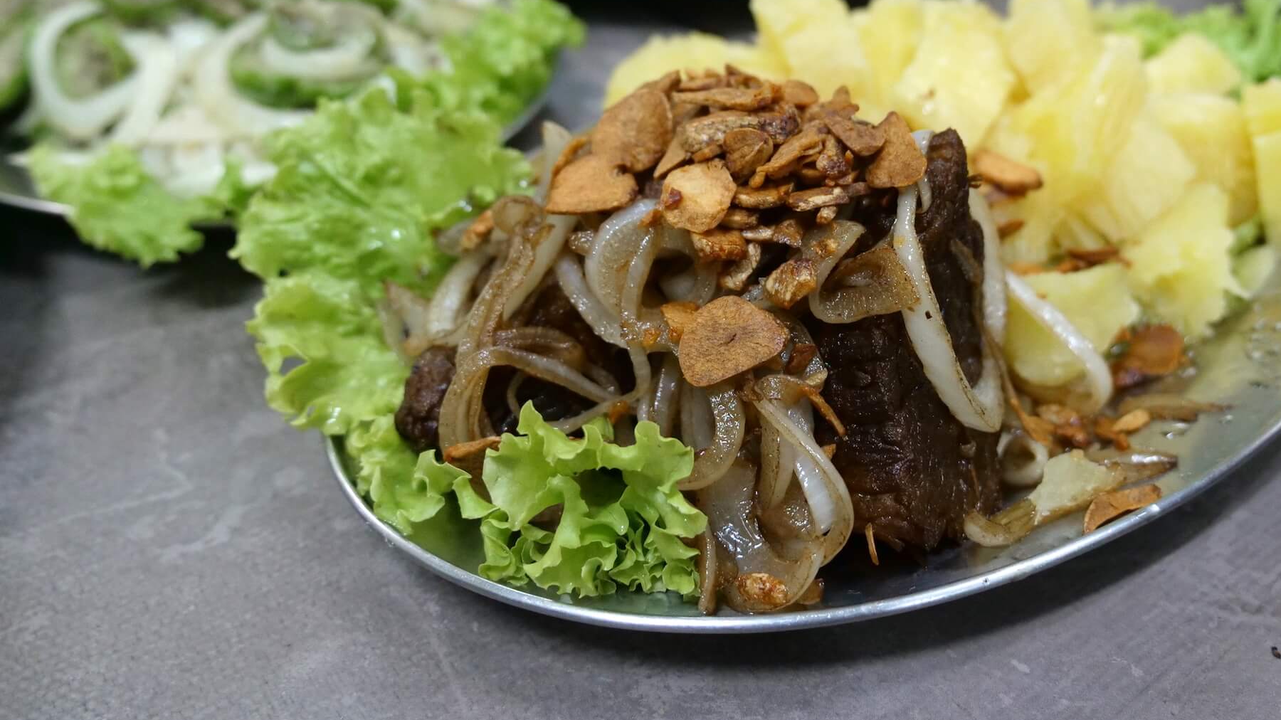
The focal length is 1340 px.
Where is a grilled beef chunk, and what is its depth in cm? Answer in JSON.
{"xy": [896, 388], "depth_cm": 35.8}
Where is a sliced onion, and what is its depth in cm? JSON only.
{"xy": [935, 334], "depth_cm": 35.9}
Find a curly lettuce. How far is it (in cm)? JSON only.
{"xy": [356, 380], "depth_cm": 39.4}
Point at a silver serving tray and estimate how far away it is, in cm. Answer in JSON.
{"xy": [1210, 445], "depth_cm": 37.8}
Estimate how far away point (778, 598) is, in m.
0.339
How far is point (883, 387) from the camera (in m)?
0.356
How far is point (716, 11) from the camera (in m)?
0.739
